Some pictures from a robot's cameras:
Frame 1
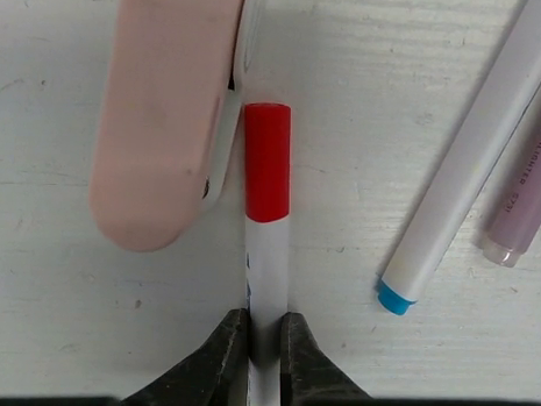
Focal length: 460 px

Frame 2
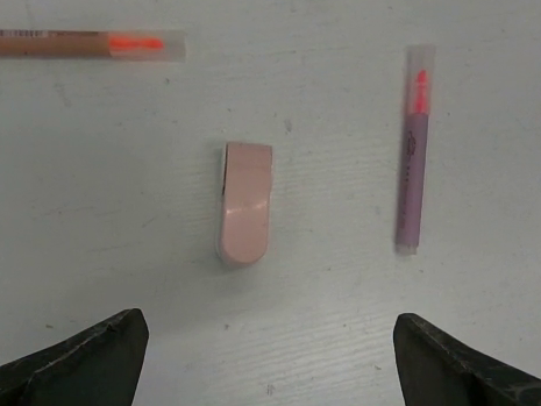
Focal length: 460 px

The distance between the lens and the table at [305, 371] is 26.9 cm.
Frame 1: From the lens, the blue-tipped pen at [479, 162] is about 12.0 cm away.
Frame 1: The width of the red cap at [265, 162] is 1.2 cm.
